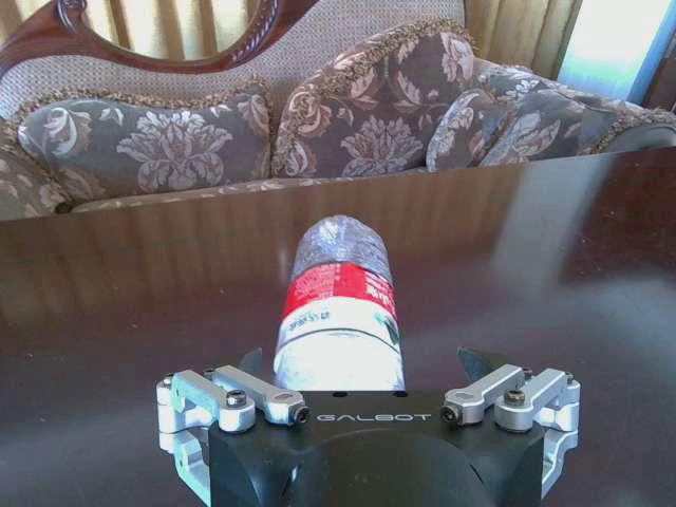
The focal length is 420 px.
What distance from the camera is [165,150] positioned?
121.3 centimetres

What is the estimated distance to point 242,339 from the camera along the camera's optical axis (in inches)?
10.59

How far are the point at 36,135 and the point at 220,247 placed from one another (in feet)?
3.48

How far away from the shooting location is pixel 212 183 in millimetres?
1292

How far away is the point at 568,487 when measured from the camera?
0.20m

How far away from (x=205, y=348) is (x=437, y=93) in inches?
54.06

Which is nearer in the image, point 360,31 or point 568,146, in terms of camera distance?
point 568,146

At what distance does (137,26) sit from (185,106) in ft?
2.50

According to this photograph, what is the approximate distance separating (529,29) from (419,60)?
1.45 m

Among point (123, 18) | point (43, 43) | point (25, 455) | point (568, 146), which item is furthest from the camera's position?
point (123, 18)

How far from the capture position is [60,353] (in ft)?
0.83

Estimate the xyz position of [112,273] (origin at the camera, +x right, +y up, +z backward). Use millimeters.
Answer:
(-172, -11, -314)

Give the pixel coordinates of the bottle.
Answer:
[340,312]

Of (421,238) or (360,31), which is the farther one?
(360,31)

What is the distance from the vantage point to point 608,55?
6.108ft

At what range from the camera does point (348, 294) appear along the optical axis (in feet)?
0.71

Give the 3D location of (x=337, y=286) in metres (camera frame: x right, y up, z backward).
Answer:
(-0.001, -0.015, -0.221)

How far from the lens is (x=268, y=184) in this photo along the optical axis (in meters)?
1.31
